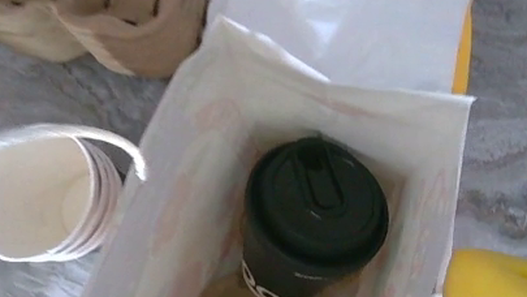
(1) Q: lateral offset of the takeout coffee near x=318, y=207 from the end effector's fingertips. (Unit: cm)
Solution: right by 6.7 centimeters
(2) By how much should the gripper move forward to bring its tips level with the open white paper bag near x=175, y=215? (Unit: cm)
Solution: ~15.4 centimeters
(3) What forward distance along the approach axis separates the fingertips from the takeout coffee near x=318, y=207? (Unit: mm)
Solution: ~169 millimeters
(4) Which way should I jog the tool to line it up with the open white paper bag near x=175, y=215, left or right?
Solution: left
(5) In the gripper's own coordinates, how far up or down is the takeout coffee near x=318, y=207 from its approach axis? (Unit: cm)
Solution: down by 12.0 centimeters
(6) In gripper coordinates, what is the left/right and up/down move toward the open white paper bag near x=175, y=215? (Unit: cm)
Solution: left by 1.6 centimeters; down by 11.3 centimeters
